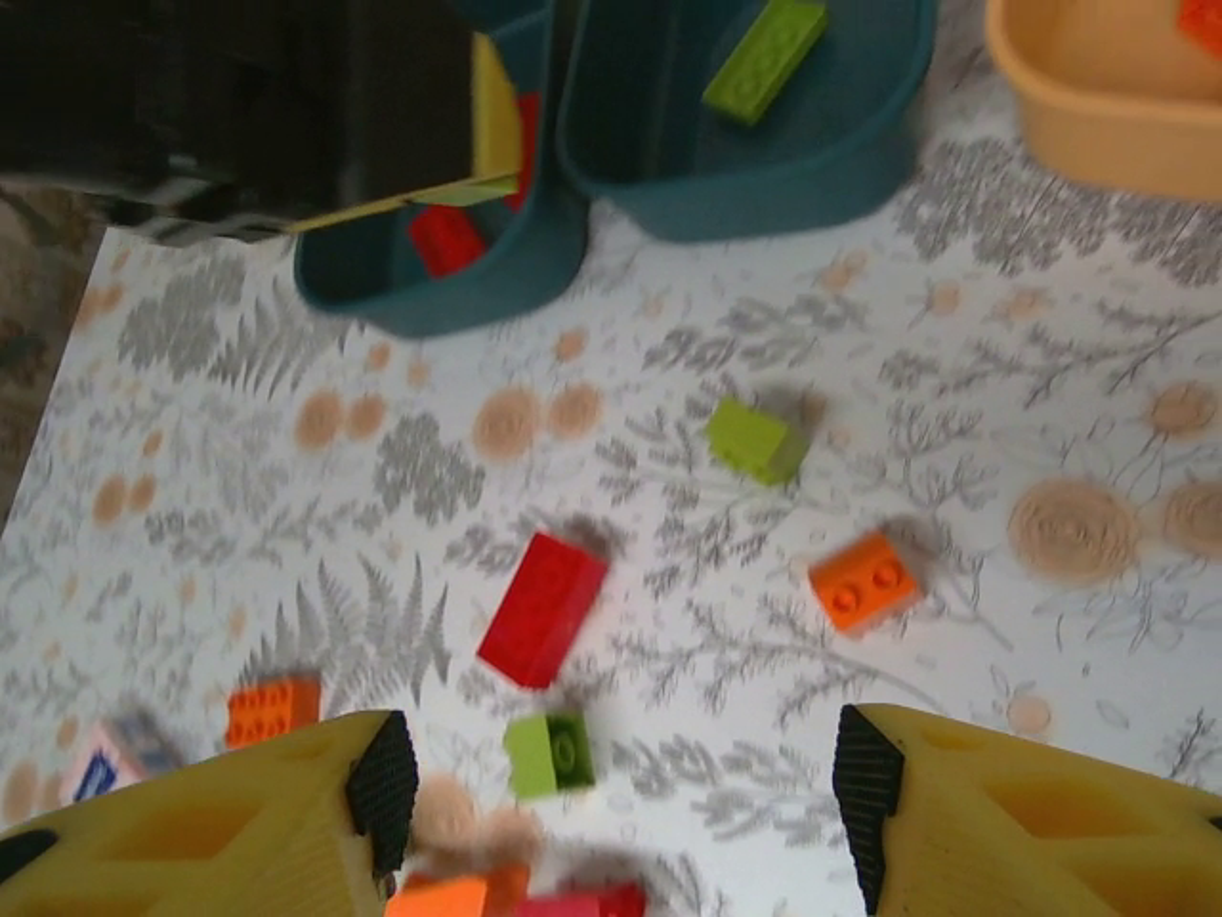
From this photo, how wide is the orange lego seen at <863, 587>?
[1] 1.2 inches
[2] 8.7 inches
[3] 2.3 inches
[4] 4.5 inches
1
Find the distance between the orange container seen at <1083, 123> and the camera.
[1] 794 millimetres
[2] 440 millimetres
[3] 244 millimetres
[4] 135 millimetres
3
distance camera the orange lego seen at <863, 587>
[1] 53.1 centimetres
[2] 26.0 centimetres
2
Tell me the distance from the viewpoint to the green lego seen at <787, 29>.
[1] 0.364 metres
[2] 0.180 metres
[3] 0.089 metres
1
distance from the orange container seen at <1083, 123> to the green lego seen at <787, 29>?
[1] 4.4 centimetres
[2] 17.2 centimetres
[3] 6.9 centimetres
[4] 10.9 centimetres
2
